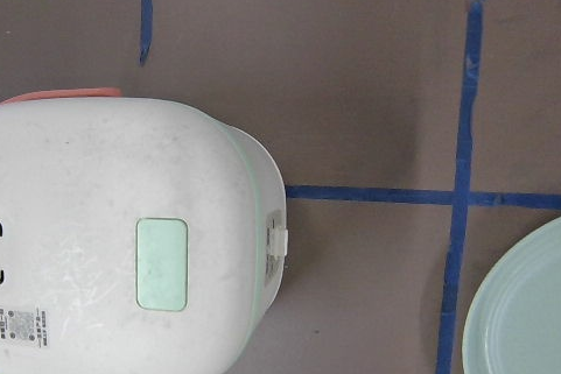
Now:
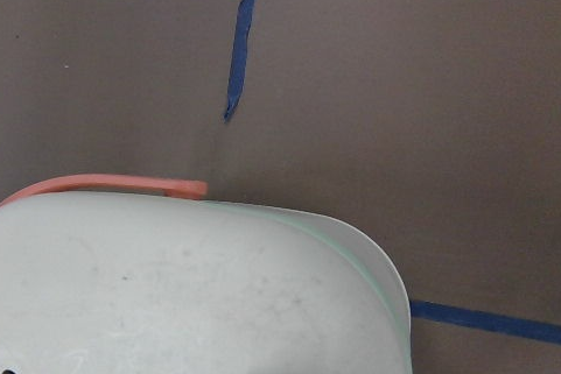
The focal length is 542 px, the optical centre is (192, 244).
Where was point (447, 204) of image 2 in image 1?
[308, 109]
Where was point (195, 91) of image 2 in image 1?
[115, 42]
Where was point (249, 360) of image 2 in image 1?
[149, 180]
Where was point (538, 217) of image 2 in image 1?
[370, 111]
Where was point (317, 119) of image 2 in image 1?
[210, 55]
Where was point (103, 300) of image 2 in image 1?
[54, 159]
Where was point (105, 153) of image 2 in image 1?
hidden
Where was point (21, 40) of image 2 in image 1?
out of view
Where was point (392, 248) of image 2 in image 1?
[273, 148]
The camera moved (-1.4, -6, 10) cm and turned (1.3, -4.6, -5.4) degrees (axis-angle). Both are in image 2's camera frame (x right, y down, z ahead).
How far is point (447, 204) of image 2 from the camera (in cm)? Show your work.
Same point in image 1: (308, 109)
Lens distortion: small
Without the rotation = (308, 109) rotated by (-1.3, 4.6, 5.4) degrees = (366, 133)
Disparity in x = 366 - 447 = -81 px
Pixels from centre = 366 - 192 = 174 px
Depth = (focal length · move right - pixels from centre · move ahead) / disparity = (542 · (-1.4) - 174 · 10) / (-81) = (-758.8 - 1740) / (-81) = -2498.8 / (-81) = 30.8 cm
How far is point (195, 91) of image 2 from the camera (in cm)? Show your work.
Same point in image 1: (115, 42)
Lens distortion: small
Without the rotation = (115, 42) rotated by (-1.3, 4.6, 5.4) degrees = (178, 53)
Disparity in y = 53 - 91 = -38 px
Pixels from centre = 53 - 244 = -191 px
Depth = (focal length · move down - pixels from centre · move ahead) / disparity = (542 · (-6) - (-191) · 10) / (-38) = (-3252 - (-1910)) / (-38) = -1342 / (-38) = 35.3 cm
